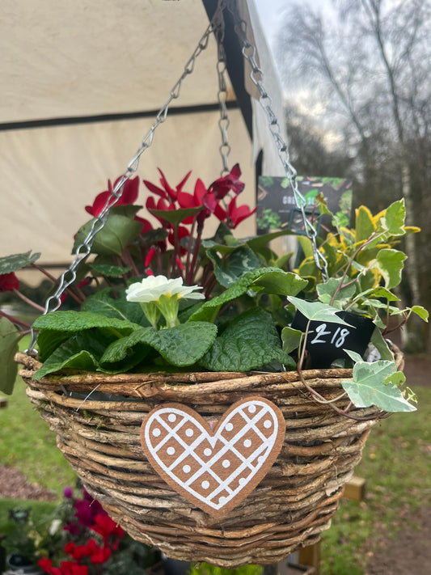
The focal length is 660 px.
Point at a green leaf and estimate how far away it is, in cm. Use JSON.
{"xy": [165, 344], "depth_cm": 49.6}
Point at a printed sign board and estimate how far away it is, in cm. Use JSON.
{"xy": [287, 209], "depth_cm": 87.8}
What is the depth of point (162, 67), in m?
0.99
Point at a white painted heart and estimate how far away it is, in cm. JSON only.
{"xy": [213, 450], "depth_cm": 48.4}
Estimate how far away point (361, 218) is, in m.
0.70
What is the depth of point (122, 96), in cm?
111.1
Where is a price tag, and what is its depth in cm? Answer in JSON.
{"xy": [335, 337], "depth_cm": 52.0}
